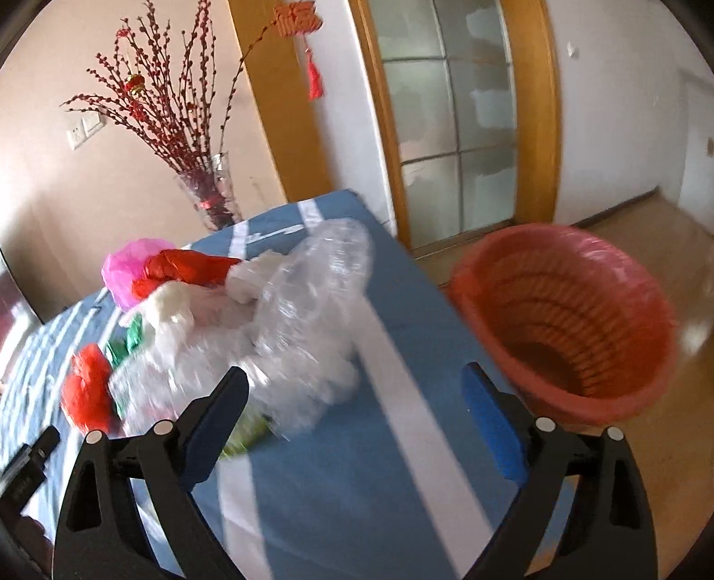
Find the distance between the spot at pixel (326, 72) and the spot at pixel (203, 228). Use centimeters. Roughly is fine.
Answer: 66
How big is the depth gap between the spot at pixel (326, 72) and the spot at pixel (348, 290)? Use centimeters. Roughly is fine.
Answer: 49
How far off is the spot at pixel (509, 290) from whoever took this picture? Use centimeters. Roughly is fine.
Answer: 37
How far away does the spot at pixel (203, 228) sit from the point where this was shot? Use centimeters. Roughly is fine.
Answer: 85
